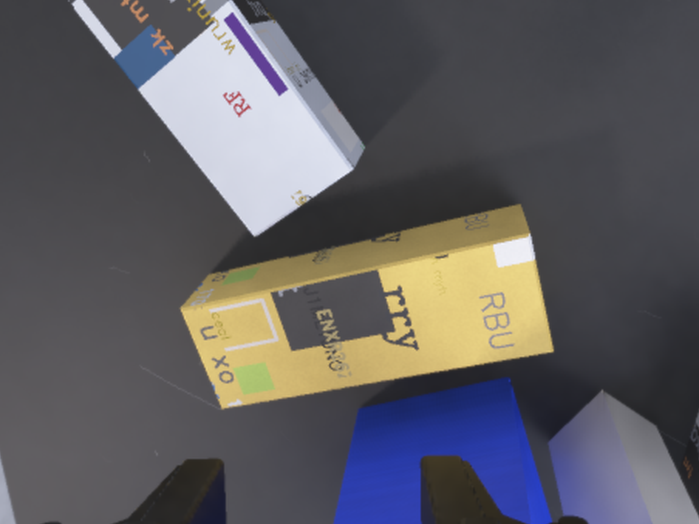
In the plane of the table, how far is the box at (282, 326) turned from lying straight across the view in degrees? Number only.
16
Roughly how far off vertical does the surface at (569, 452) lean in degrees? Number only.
0
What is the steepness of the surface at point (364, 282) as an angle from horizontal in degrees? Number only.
0
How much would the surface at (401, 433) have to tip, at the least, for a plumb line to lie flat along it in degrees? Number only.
0
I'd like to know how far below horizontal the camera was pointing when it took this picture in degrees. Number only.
66
